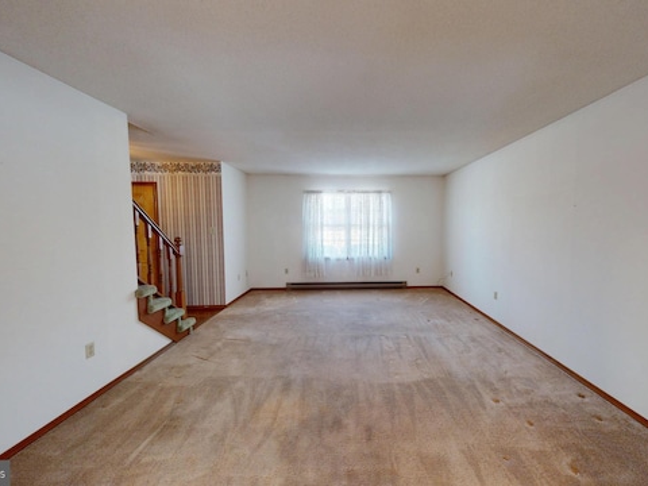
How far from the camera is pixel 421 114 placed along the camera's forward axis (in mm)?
2688

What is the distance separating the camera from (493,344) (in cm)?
335

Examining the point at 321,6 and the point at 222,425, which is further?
the point at 222,425

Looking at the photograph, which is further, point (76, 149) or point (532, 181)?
point (532, 181)

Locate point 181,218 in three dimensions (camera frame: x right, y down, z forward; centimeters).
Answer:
(-211, -38, 534)

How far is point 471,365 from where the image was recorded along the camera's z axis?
9.55 ft

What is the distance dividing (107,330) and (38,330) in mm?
598

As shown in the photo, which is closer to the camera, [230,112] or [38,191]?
[38,191]

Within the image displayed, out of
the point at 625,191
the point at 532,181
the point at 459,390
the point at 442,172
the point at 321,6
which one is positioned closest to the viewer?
the point at 321,6

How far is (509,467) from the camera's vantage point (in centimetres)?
168

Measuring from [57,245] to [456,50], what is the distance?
2.85 m

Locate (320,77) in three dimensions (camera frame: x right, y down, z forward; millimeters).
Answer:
(-2, -1057, 2119)

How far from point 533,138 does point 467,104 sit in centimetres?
124

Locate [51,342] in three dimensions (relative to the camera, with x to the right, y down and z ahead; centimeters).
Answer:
(-176, 65, 241)

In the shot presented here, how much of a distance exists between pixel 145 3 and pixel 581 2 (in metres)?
1.89

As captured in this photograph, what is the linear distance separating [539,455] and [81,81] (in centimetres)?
376

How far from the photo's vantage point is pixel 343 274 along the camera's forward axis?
21.3 ft

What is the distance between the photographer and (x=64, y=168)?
256cm

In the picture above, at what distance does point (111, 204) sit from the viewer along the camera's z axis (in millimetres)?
2990

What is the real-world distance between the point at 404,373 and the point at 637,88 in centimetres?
272

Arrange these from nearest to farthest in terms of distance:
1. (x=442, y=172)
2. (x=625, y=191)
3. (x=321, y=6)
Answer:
(x=321, y=6) < (x=625, y=191) < (x=442, y=172)

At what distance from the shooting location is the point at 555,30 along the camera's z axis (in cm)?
148

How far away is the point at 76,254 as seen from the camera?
2.64m
